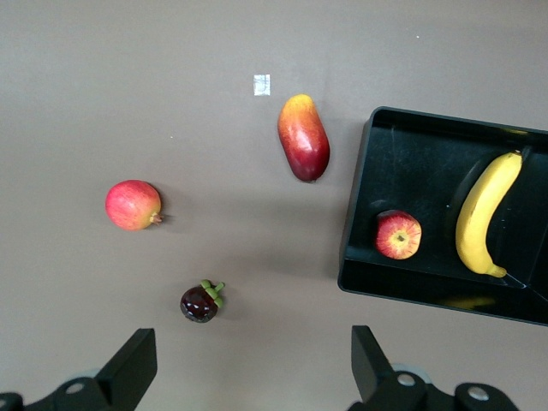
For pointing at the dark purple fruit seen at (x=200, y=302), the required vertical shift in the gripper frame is down.
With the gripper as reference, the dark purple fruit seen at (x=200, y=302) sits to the left.
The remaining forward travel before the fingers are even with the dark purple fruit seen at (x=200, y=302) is 35.0 centimeters.
